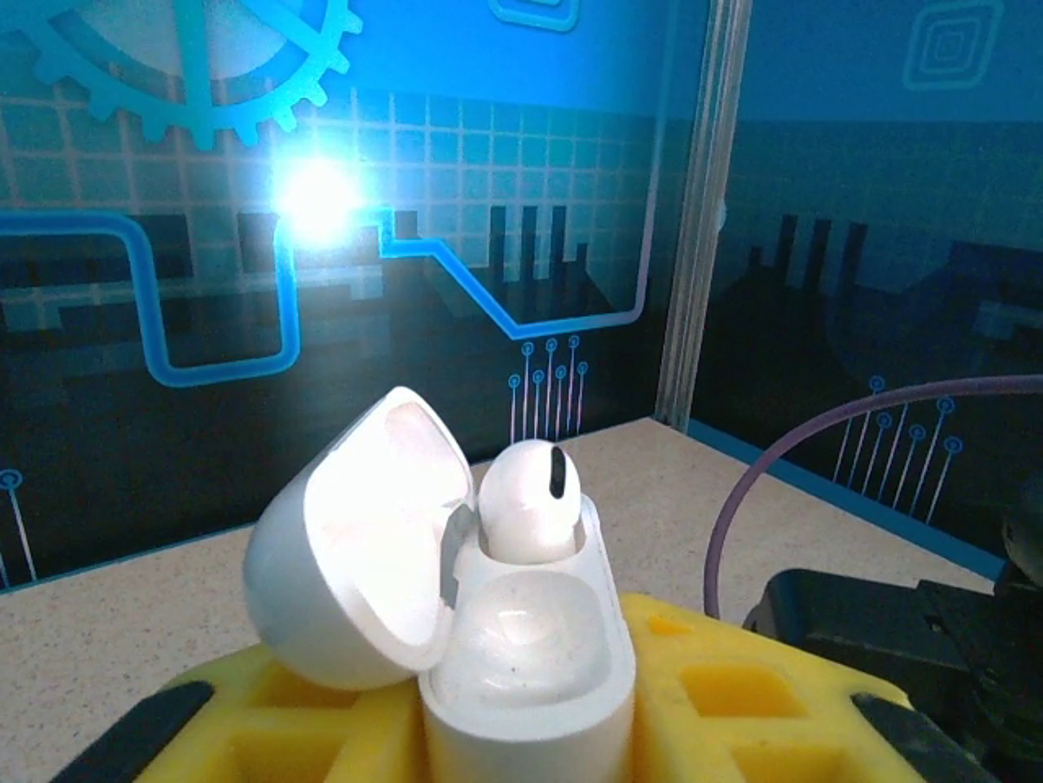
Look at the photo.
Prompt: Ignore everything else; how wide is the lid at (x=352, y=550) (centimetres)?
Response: 2.2cm

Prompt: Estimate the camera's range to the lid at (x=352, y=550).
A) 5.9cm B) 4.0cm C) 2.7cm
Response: A

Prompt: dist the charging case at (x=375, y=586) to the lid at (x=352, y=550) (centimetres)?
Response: 0.4cm

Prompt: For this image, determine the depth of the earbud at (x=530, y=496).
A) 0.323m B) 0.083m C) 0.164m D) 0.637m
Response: B

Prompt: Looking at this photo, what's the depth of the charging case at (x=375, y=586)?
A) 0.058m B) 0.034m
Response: A

